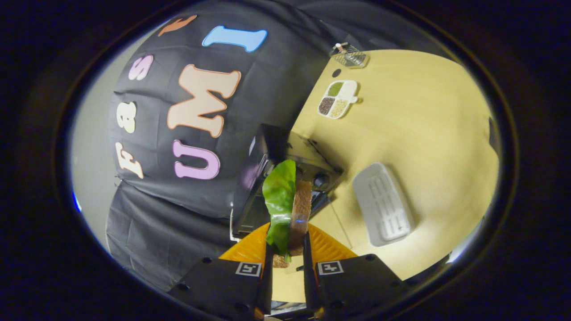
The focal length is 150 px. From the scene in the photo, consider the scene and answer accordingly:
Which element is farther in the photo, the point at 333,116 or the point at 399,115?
the point at 333,116

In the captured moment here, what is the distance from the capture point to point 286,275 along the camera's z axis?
0.401m

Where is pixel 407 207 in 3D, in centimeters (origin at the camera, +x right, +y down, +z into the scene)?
(21.6, 8.4, 18.8)

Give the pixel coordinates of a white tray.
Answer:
(383, 205)

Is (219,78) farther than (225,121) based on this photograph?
No

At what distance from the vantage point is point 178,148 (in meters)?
0.636

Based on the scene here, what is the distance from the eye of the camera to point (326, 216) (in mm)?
368

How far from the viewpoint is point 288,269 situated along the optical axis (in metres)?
0.407

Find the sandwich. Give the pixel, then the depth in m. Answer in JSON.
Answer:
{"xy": [289, 205], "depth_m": 0.119}

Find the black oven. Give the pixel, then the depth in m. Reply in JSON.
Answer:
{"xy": [252, 209], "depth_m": 0.322}

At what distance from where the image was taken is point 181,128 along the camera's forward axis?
1.875 feet

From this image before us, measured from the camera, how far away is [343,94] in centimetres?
41.4

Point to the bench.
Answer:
(424, 125)

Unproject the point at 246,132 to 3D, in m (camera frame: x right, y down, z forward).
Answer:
(-0.209, -0.196, 0.691)

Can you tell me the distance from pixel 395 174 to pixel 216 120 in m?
0.725

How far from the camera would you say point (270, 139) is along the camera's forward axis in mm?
329

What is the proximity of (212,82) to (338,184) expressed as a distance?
0.690m

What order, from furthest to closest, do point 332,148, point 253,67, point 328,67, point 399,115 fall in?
1. point 328,67
2. point 253,67
3. point 332,148
4. point 399,115

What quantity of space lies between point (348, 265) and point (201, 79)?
779 millimetres

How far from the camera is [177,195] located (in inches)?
32.54

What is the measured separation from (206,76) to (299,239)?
0.739 m
